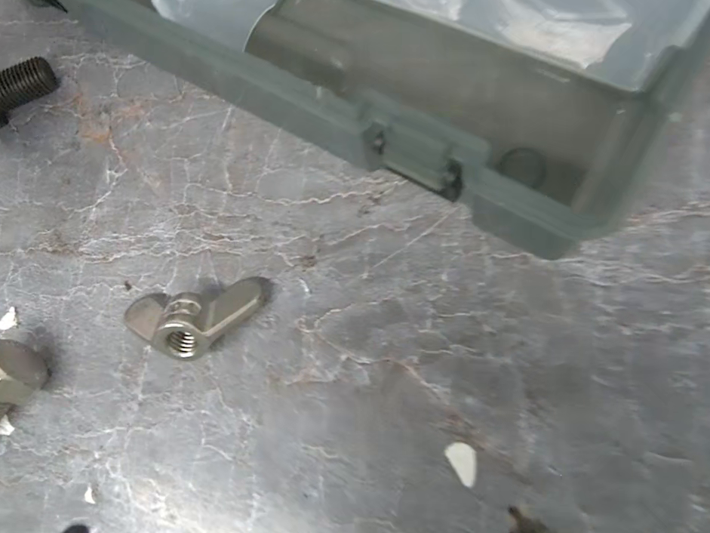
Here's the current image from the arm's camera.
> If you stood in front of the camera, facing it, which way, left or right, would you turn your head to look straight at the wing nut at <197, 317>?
Right
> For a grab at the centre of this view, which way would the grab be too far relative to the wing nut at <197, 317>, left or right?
Right
